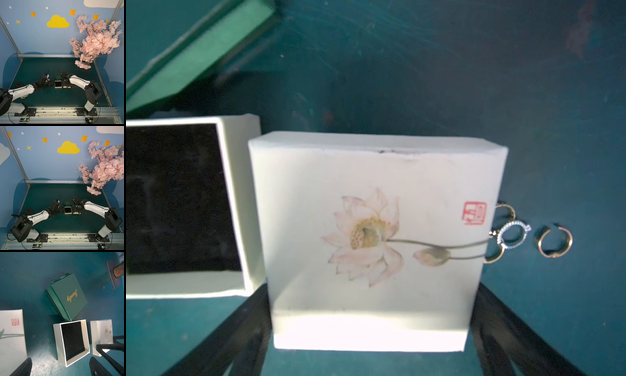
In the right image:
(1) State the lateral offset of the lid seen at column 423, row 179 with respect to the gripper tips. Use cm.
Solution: 1.9 centimeters right.
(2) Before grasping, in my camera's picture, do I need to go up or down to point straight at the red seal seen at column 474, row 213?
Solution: Up.
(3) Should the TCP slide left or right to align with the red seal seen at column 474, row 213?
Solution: Right.
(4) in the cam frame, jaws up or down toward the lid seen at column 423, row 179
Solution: Up.
